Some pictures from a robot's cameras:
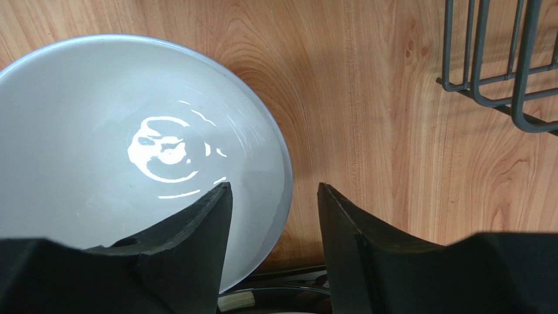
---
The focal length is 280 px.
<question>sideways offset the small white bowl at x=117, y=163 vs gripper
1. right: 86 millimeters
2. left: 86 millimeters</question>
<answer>2</answer>
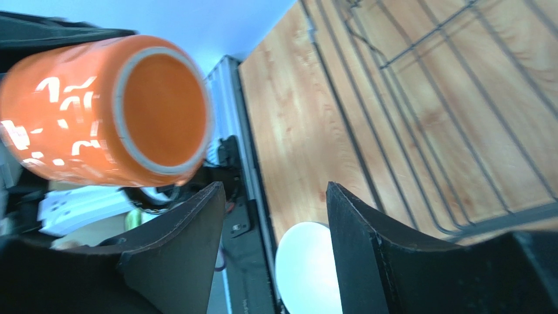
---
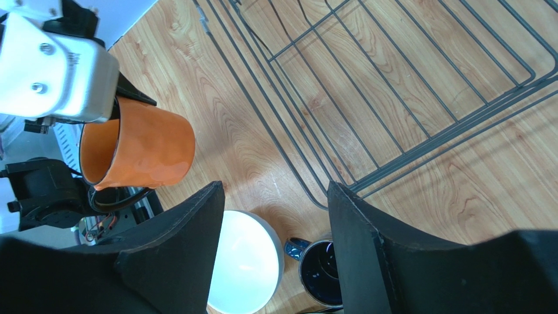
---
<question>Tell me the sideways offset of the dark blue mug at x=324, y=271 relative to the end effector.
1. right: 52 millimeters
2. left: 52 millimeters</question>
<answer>1</answer>
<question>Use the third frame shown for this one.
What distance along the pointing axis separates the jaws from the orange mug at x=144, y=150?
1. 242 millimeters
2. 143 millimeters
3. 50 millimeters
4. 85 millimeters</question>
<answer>4</answer>
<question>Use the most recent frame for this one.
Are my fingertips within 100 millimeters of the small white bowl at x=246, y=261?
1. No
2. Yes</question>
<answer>1</answer>
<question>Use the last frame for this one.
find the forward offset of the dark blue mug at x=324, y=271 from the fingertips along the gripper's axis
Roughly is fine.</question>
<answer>12 millimeters</answer>
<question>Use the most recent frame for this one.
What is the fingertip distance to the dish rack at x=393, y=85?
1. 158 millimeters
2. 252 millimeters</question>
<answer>2</answer>
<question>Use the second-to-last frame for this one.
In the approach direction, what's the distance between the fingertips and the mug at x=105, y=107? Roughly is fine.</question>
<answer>14 millimeters</answer>
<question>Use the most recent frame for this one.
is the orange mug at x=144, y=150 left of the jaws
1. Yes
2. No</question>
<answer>1</answer>
